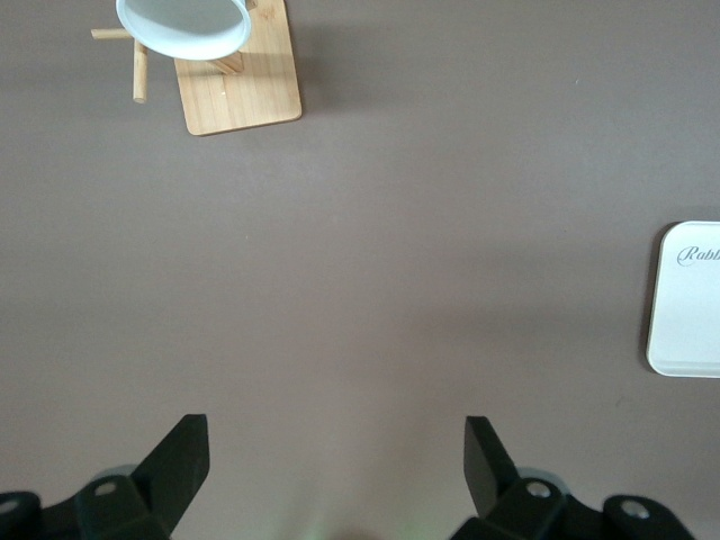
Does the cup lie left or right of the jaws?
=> left
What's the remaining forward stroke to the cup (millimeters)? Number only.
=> 226
